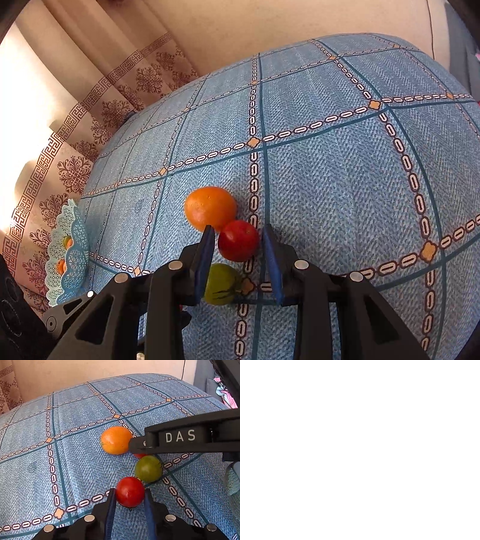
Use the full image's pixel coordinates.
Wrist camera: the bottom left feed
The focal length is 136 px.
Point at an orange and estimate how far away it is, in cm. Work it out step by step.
Pixel: (116, 440)
Edge pixels: (110, 454), (120, 426)
Size in pixels = √((120 - 110)² + (454 - 426)²) = 30 px
Real size ≈ 3.8 cm
Distance from the camera = focal length · real size / size in pixels = 136 · 3.8 / 30 = 17.2 cm
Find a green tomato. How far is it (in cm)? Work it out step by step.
Pixel: (148, 469)
Edge pixels: (138, 461), (160, 477)
Size in pixels = √((160 - 138)² + (477 - 461)²) = 27 px
Real size ≈ 3.0 cm
Distance from the camera = focal length · real size / size in pixels = 136 · 3.0 / 27 = 15.1 cm
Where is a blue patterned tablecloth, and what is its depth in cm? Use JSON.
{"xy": [27, 469], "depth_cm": 15.8}
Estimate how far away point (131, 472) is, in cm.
16.3
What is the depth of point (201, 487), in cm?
14.8
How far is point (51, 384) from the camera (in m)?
0.779
